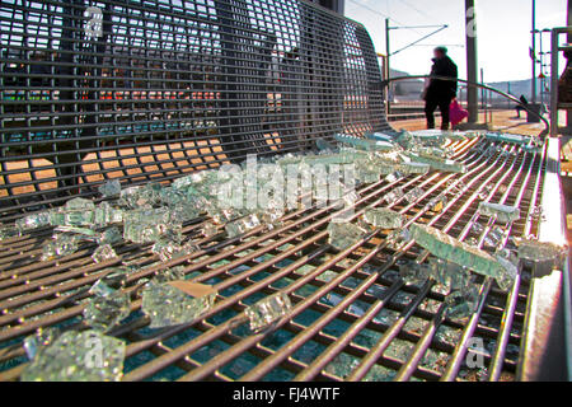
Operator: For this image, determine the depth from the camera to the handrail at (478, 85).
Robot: The handrail at (478, 85) sits about 1.37 meters away.
